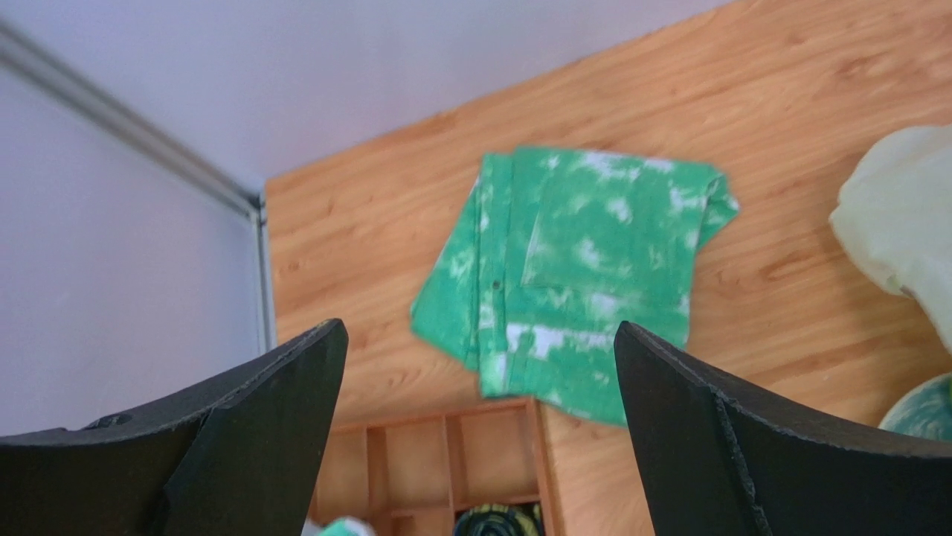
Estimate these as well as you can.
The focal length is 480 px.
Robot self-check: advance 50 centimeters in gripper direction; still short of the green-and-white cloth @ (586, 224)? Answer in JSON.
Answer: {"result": false}
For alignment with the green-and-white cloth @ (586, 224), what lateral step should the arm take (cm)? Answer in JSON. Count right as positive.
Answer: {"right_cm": 10.9}
